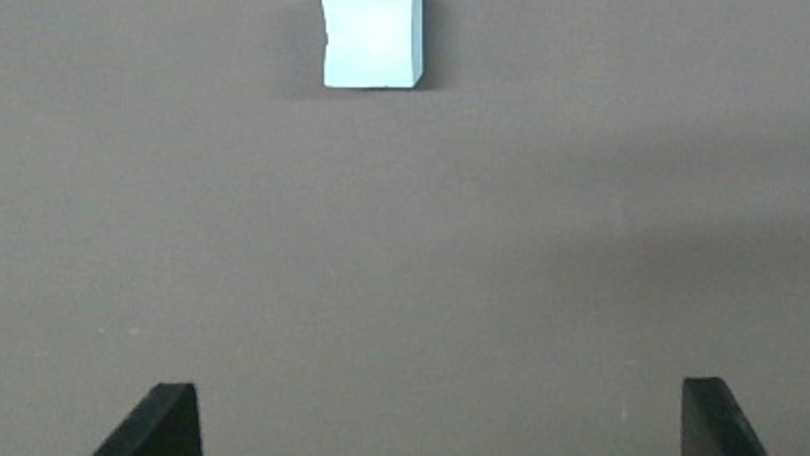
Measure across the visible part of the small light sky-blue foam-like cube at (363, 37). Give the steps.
True span ≈ 6.0 cm
Opposite edges: (329, 37), (420, 37)
Span in the image = 420 − 329 = 91 px
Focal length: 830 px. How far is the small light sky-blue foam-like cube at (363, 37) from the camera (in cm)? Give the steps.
Distance = focal length × true span ÷ span in the image = 830 × 6.0 ÷ 91 = 54.7 cm
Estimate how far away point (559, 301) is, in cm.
63.0
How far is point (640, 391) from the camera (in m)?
0.645
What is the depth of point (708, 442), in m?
0.131
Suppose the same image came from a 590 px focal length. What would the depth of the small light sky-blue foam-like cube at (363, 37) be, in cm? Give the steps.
Distance = focal length × true span ÷ span in the image = 590 × 6.0 ÷ 91 = 38.9 cm
